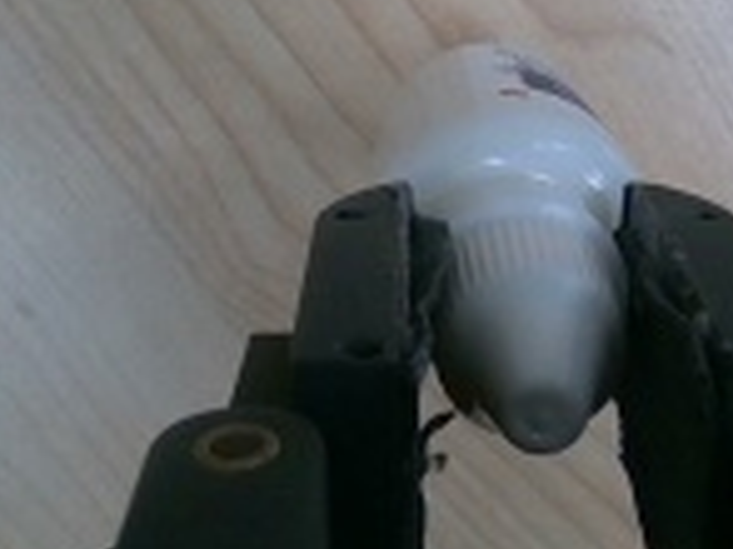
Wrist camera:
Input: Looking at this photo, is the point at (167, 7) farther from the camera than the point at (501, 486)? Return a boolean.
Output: False
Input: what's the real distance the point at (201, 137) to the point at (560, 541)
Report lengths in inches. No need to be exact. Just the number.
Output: 4
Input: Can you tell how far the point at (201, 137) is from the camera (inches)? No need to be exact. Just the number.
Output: 7
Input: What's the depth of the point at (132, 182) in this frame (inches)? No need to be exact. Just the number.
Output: 7
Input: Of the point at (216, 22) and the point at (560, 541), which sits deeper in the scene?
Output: point at (560, 541)
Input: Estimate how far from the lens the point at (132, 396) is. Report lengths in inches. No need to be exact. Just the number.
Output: 7
